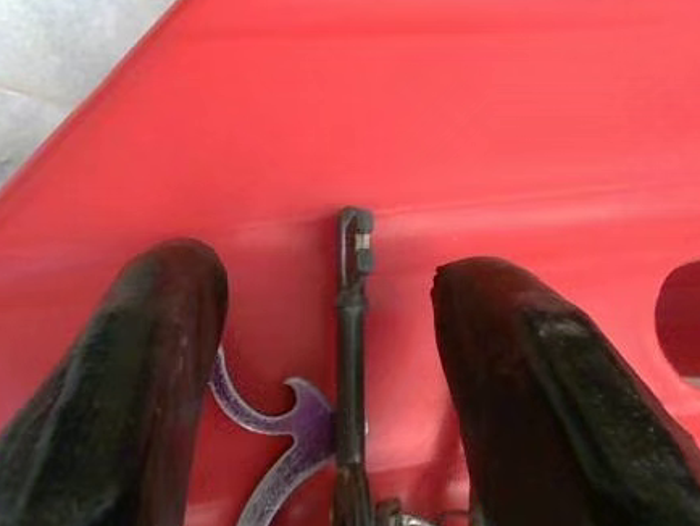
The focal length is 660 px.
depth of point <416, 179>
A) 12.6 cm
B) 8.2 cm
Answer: A) 12.6 cm
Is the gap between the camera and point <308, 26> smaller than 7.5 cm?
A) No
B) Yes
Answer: A) No
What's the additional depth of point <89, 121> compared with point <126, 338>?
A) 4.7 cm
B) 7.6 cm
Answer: A) 4.7 cm
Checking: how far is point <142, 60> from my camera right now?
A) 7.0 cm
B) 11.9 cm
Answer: B) 11.9 cm
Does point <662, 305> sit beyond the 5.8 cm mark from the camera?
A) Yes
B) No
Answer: A) Yes
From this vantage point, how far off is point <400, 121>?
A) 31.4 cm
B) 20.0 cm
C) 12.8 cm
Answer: C) 12.8 cm
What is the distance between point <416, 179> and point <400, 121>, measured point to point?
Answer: 1.2 cm
